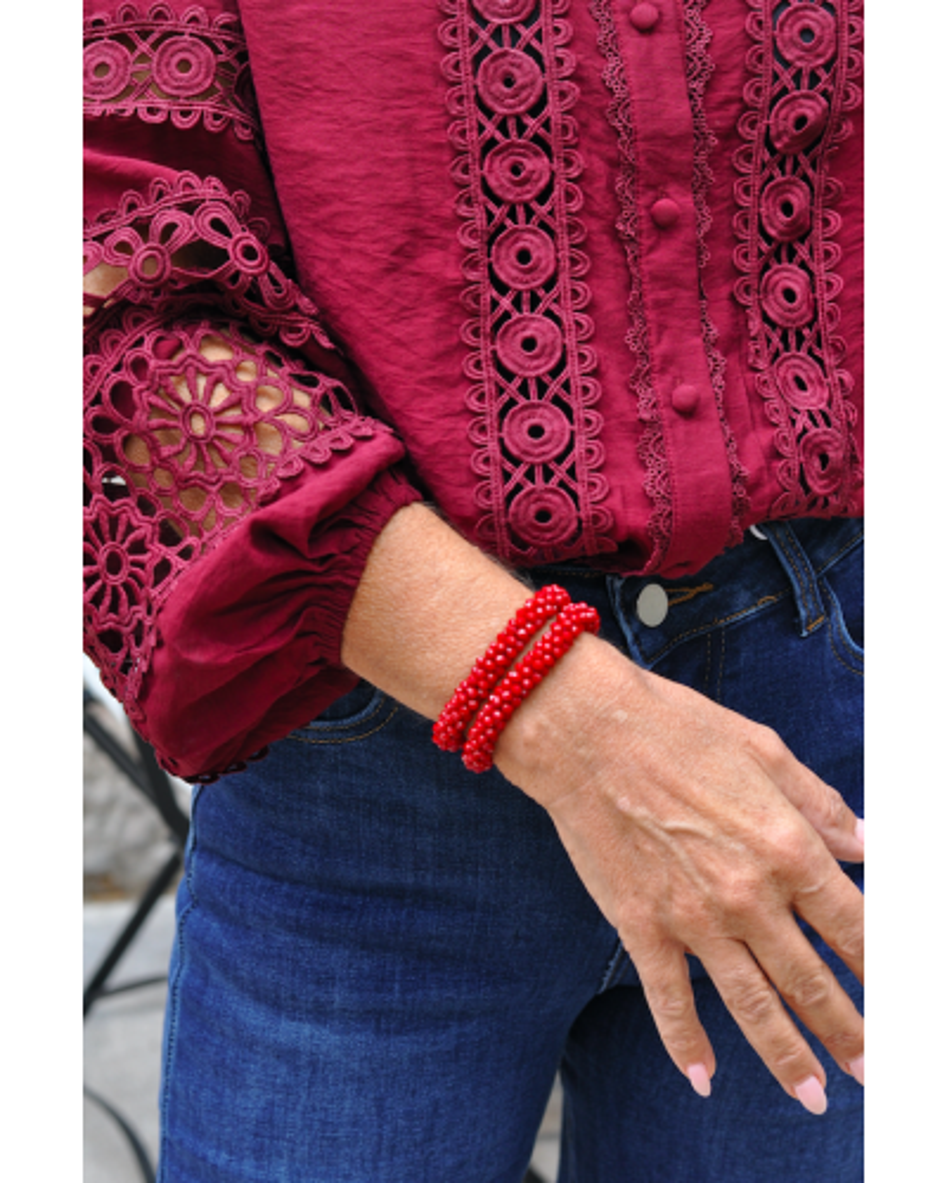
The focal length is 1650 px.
How far off is the belt loop @ column 796, row 576 from whoever took this picture?
27 in
Give me the range from the camera to the multi-strand bracelet @ column 507, row 682.
22 in
How far is the red beaded bracelet @ column 524, row 682 from me, looking through this camera?
22 in
